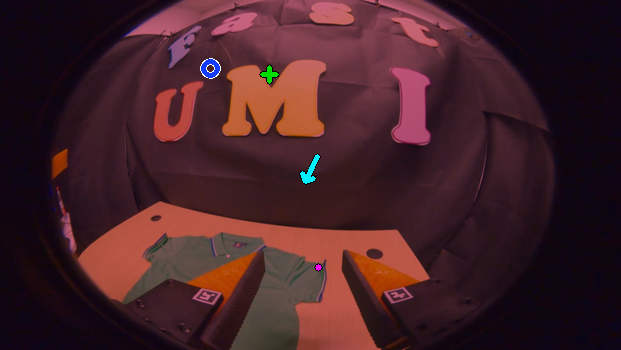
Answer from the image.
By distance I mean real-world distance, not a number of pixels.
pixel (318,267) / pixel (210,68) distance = 0.885 m
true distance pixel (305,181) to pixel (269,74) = 0.438 m
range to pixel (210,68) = 0.461 m
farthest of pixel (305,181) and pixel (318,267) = pixel (305,181)
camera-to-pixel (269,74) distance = 0.466 m
